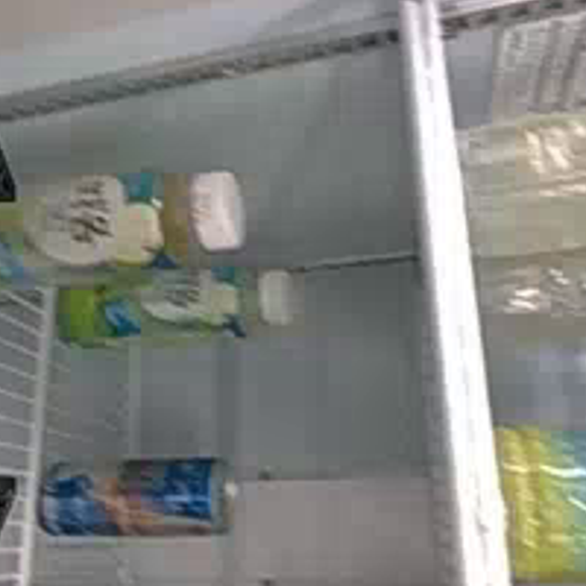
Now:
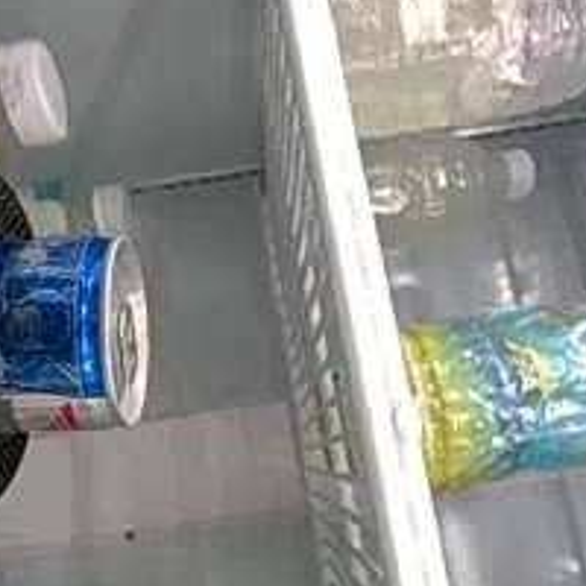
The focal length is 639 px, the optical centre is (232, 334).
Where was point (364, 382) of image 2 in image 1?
[456, 480]
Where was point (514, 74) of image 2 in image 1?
out of view
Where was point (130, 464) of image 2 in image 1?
[275, 516]
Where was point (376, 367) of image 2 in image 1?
[468, 468]
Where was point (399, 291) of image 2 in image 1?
[554, 379]
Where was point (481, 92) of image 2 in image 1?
out of view
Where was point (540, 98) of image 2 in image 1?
out of view
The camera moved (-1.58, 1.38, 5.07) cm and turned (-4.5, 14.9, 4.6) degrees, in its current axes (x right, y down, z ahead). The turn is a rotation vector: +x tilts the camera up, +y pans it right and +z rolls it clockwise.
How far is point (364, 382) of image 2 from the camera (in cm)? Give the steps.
In image 1: (456, 480)
Lens distortion: small
Without the rotation = (456, 480) rotated by (4.5, -14.9, -4.6) degrees = (288, 411)
Shift in x = 288 - 364 = -76 px
Pixels from centre = 288 - 232 = 56 px
Depth = (focal length * move right - pixels from centre * move ahead) / shift = (639 * (-1.58) - 56 * 5.07) / (-76) = (-1009.62 - 283.92) / (-76) = -1293.54 / (-76) = 17.0 cm
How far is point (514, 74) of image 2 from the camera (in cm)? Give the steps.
In image 1: out of view, so can't triangulate
Estimated depth ~ 24.0 cm
